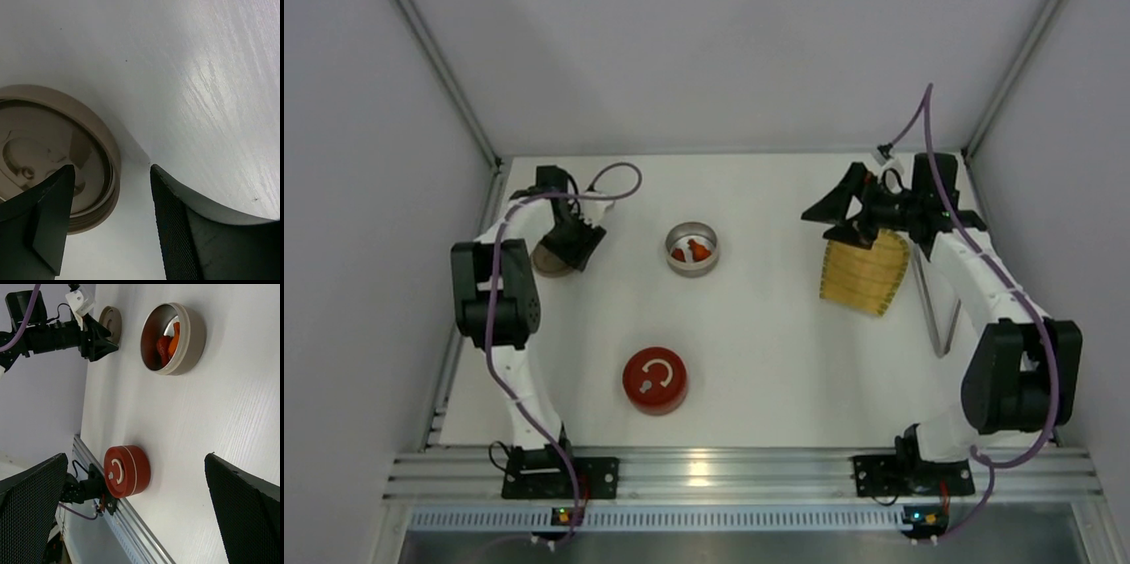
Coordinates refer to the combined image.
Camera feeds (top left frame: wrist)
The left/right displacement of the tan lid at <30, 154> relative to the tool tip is 5.5 centimetres to the left.
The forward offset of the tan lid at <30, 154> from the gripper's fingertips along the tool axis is 1.0 centimetres.
